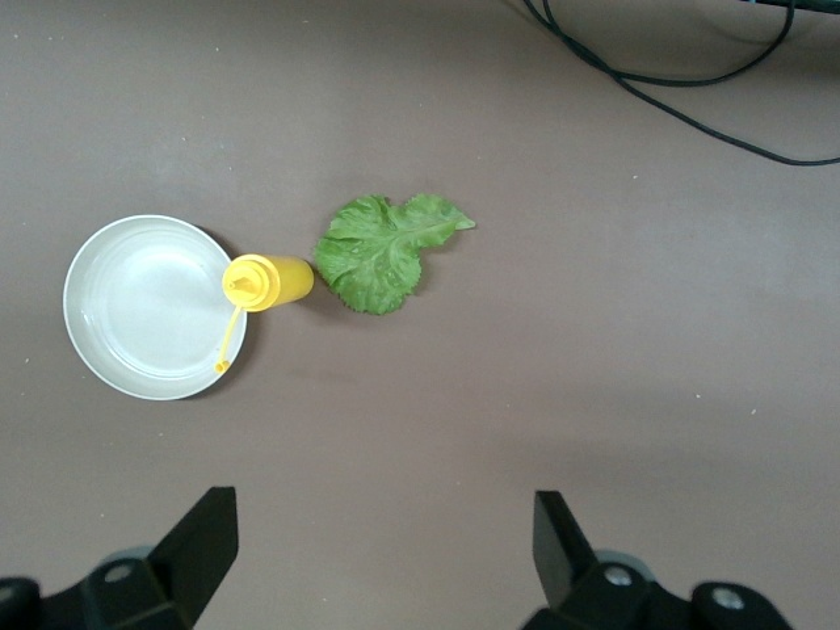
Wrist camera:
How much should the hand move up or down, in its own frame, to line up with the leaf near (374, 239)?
In gripper coordinates, the vertical correction needed to align with the leaf near (374, 239) is 97mm up.
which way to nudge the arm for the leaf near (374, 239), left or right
Compared with the jaws, the leaf near (374, 239) is off to the left.
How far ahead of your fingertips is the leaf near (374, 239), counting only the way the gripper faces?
The along-axis distance from the fingertips to the leaf near (374, 239) works out to 385mm.
